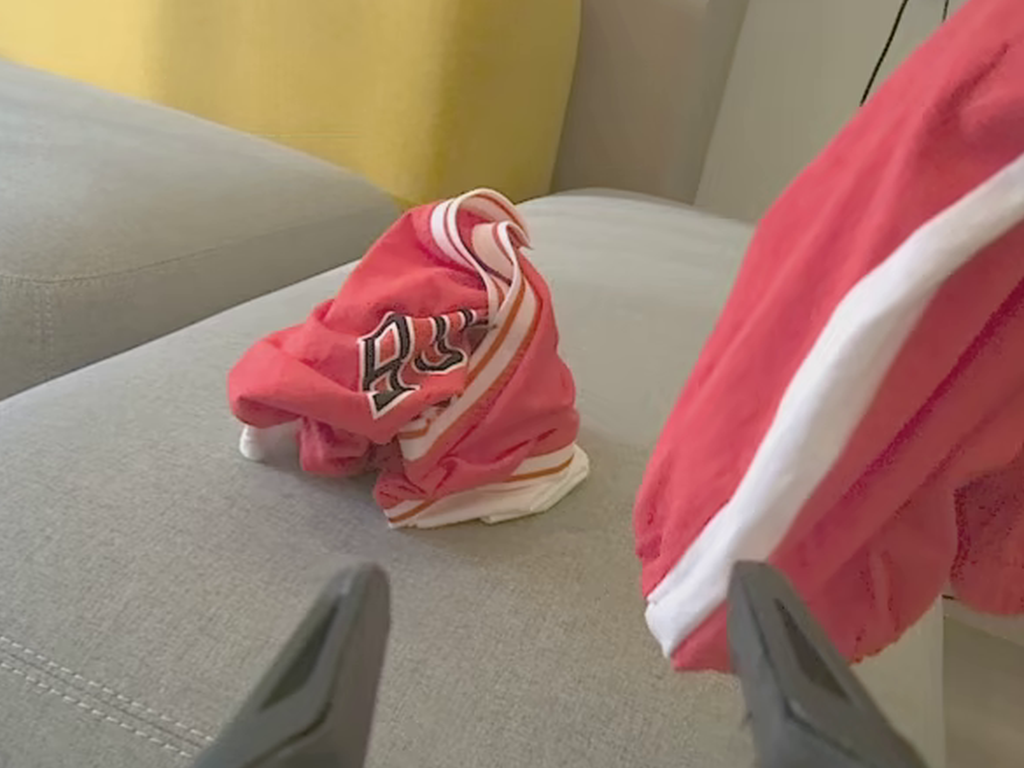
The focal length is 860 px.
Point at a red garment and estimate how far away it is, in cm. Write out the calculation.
Location: (419, 392)
Opposite edges: (245, 428), (556, 337)
Apparent size = √((556 - 245)² + (428 - 337)²) = 324 px
True size ≈ 13.5 cm
Distance from the camera = focal length × true size / apparent size = 860 × 13.5 / 324 = 35.8 cm
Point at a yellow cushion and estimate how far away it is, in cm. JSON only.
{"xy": [342, 16], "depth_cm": 100.6}
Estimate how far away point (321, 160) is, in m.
1.01
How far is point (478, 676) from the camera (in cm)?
34.3
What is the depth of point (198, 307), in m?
0.75
